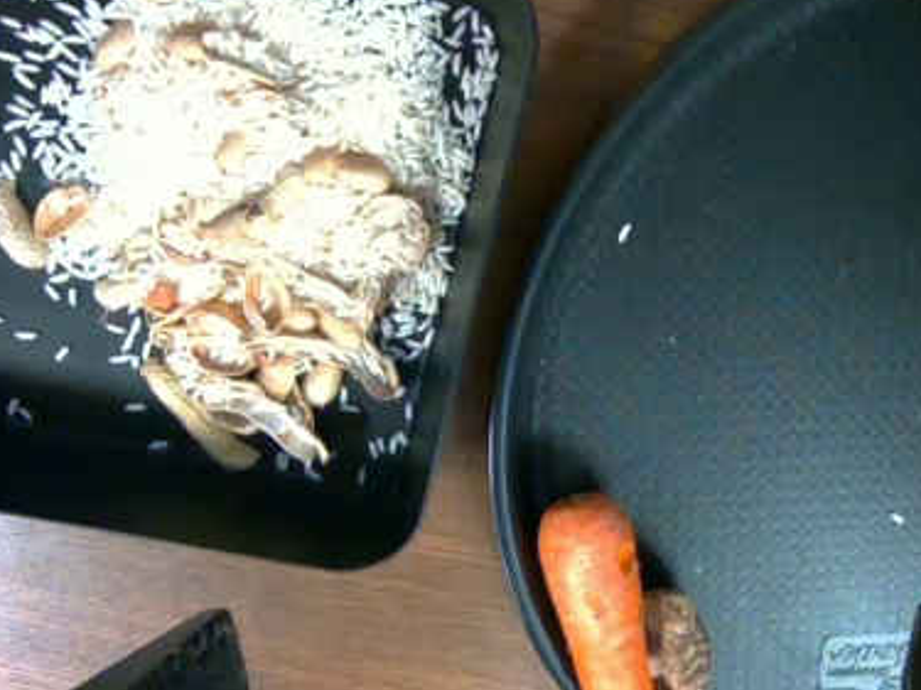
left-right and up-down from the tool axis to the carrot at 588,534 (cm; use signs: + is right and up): 0.3, -9.4
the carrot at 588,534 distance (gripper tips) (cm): 17.1
